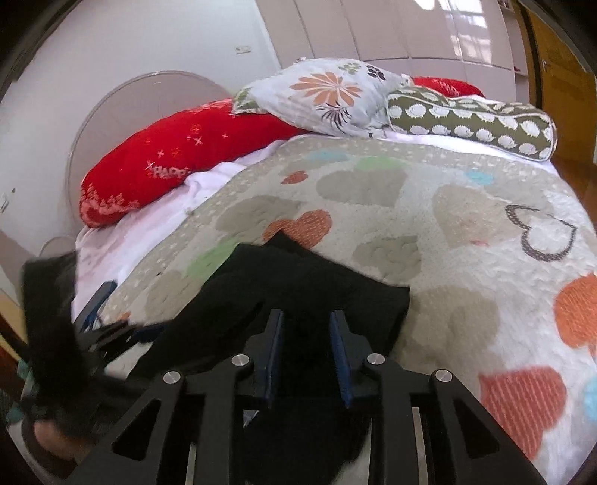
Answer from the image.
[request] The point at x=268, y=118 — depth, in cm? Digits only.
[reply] 54.5
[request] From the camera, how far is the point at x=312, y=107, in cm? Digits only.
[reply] 45.4
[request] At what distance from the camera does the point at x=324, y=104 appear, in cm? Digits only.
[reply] 45.6
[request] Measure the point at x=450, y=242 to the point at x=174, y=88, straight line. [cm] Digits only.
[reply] 179.2
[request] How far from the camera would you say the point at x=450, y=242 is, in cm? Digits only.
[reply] 19.4
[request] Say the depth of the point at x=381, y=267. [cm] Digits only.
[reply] 20.2
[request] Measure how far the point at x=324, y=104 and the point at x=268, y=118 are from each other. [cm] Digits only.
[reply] 17.3
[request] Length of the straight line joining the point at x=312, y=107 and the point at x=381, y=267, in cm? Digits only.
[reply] 44.2
